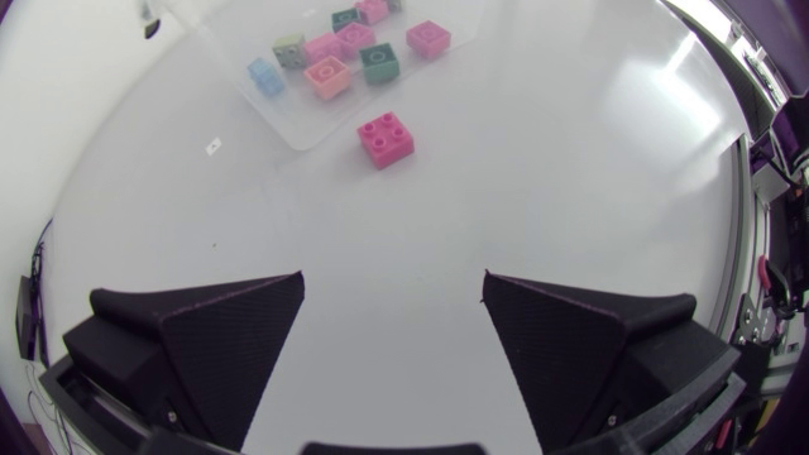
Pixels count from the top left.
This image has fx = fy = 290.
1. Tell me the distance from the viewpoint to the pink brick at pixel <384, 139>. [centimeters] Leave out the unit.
20.0
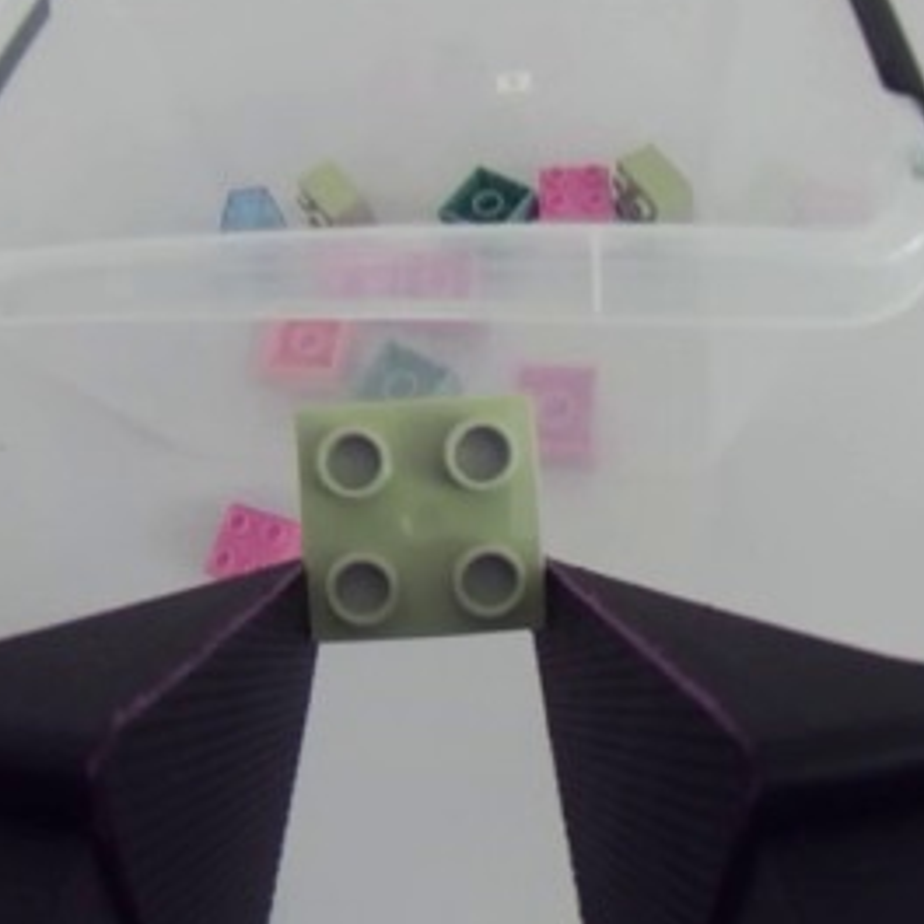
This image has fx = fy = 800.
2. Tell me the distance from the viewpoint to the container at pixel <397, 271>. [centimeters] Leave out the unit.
14.6
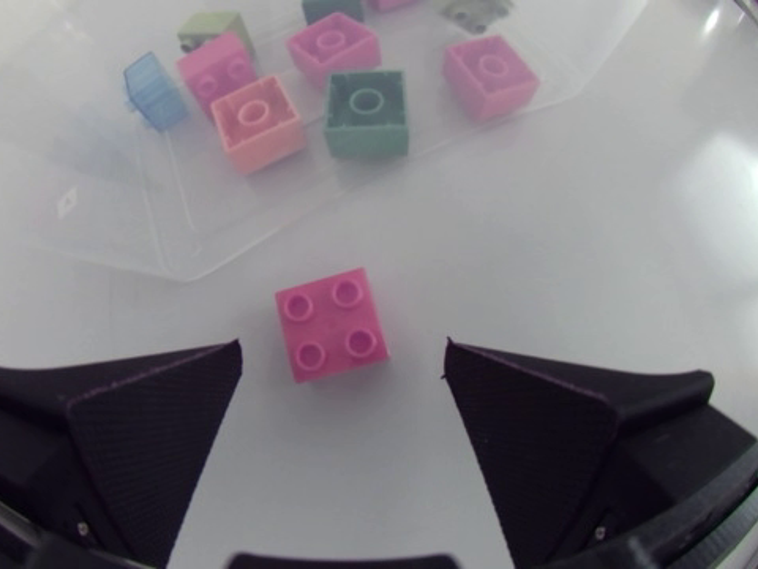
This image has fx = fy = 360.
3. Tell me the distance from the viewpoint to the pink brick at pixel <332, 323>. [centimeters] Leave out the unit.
11.2
